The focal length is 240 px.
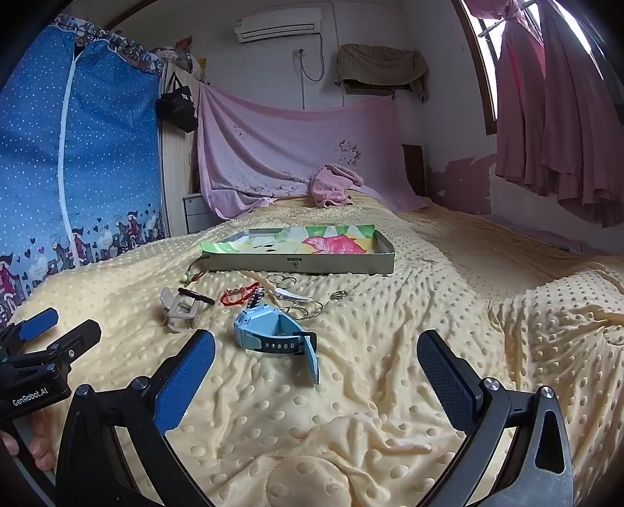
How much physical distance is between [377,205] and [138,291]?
1.247 metres

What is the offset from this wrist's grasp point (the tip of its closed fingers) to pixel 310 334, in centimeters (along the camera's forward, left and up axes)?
(8.1, 0.4, -2.8)

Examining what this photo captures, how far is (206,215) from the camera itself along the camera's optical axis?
5.087 feet

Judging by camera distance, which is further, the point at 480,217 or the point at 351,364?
the point at 480,217

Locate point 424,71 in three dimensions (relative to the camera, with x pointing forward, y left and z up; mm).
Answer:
(1343, -914, 1584)

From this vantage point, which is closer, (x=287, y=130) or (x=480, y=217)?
(x=480, y=217)

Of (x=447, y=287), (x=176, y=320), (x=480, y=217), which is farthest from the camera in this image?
(x=480, y=217)

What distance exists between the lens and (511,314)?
0.808ft

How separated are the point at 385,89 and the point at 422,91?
32.8 cm

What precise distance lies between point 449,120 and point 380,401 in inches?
72.15

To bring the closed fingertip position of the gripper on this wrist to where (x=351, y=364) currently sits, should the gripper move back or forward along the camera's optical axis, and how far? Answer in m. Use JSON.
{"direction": "forward", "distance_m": 0.076}

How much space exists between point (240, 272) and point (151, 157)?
1.200 metres

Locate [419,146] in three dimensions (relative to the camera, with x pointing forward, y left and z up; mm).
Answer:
(1739, -904, 998)

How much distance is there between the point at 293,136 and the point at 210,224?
3.127 feet

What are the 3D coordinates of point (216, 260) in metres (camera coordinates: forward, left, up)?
(0.404, 0.173, 0.004)

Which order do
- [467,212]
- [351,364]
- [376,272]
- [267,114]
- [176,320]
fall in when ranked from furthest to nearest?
[267,114] → [467,212] → [376,272] → [176,320] → [351,364]

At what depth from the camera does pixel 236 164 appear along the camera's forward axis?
161.8 cm

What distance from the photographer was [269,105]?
170.7 cm

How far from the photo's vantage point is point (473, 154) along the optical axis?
1112 mm

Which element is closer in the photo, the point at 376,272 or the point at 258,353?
the point at 258,353

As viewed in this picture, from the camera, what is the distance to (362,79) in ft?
4.944

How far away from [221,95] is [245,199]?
109.6cm

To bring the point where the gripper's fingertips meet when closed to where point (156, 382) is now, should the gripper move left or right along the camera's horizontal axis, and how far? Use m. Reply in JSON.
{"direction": "left", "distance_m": 0.056}

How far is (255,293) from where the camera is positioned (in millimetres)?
327

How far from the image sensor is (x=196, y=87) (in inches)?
57.46

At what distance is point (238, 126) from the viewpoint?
1.675m

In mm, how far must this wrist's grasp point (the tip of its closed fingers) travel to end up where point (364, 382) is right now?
98
